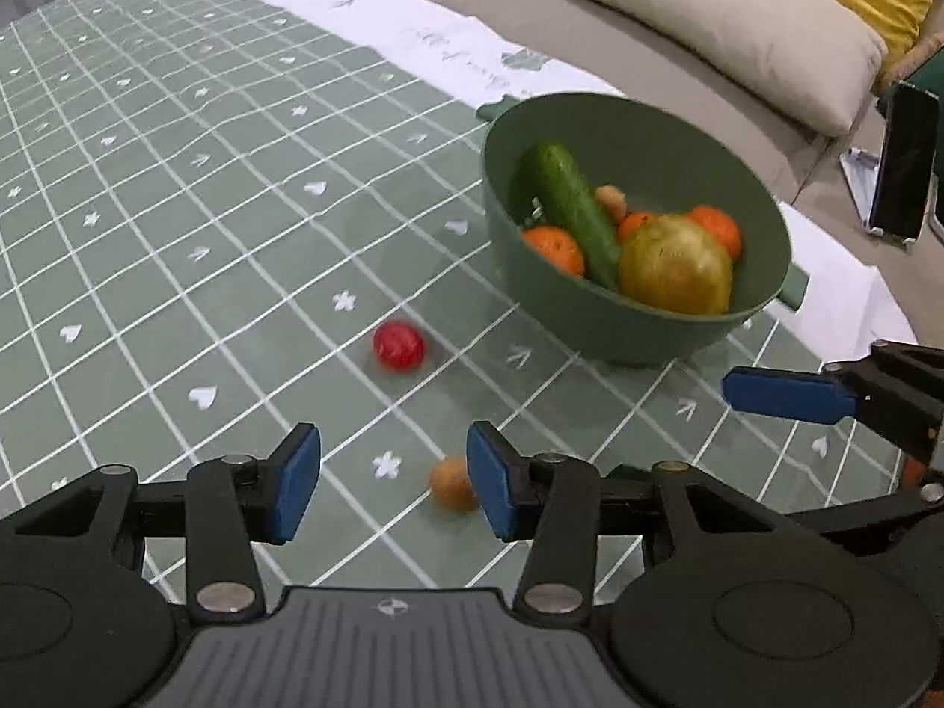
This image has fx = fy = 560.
If you extend the line from the cucumber seen at column 572, row 202 through the white cloth strip seen at column 388, row 4 beyond the white cloth strip seen at column 388, row 4, does it keep heading right or left horizontally?
a. left
b. right
a. left
After turning this image a quarter turn counterclockwise, is the small red fruit seen at column 398, row 345 above or below the large yellow-green fruit seen at column 675, row 264?
a. below
b. above
a. below
Using the usual image convention with the origin at the top-left corner, which has a smaller row index: the cucumber seen at column 572, row 202 or the small red fruit seen at column 398, row 345?
a. the cucumber
b. the small red fruit
a. the cucumber
On a mirror-reversed display of this view, which side of the cucumber seen at column 572, row 202 would the white cloth strip seen at column 388, row 4 show up on, right or left?
a. left
b. right
b. right
To look directly at the large yellow-green fruit seen at column 675, row 264, should a person sharing the camera's viewpoint turn right or left?
a. left
b. right
b. right
